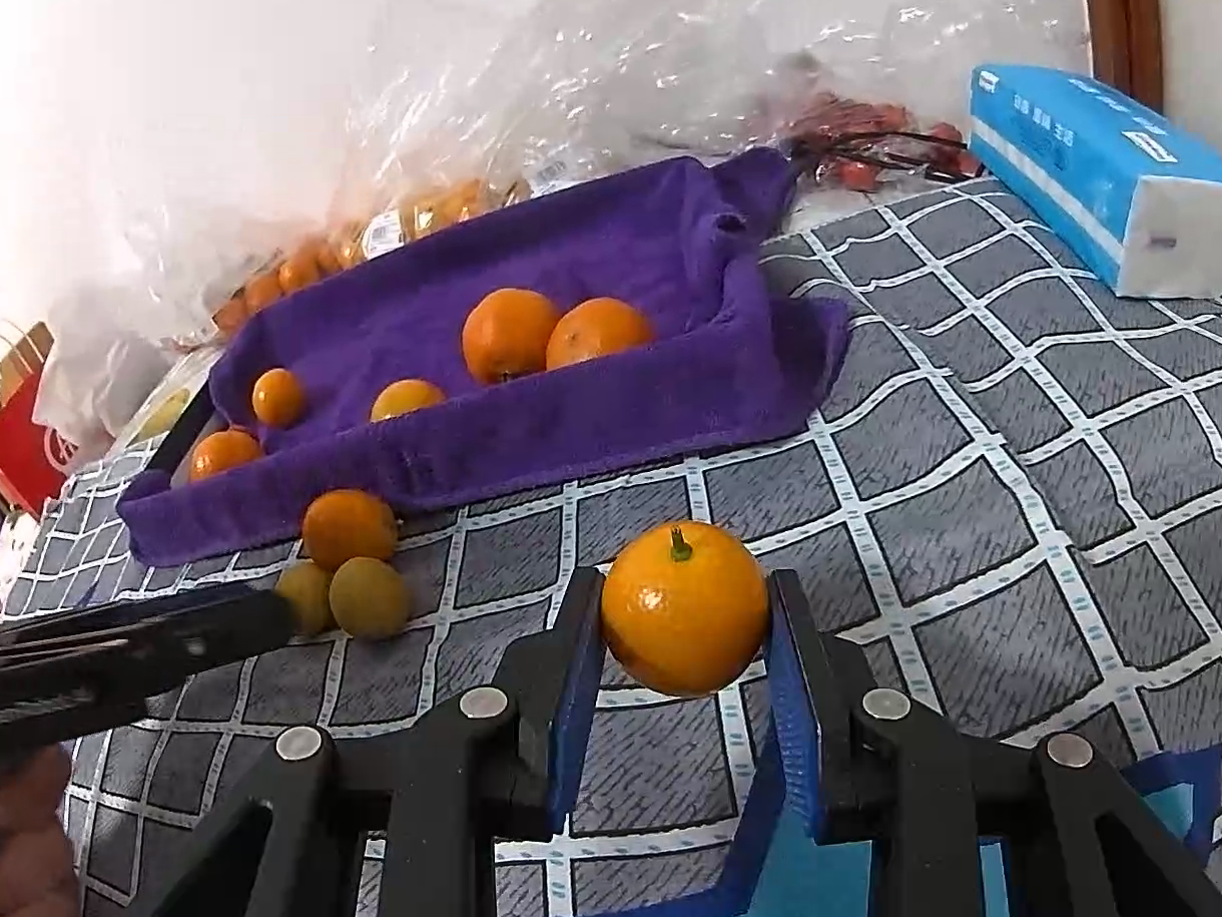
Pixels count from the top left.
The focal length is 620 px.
Does a 40 mm opening suffice to grasp the orange located at <681, 595> across its width?
Answer:
Yes.
Looking at this photo, is the orange located at <681, 595> or the yellow fruit located at <370, 595> farther from where the picture was taken? Tell me briefly.
Answer:
The yellow fruit is deeper.
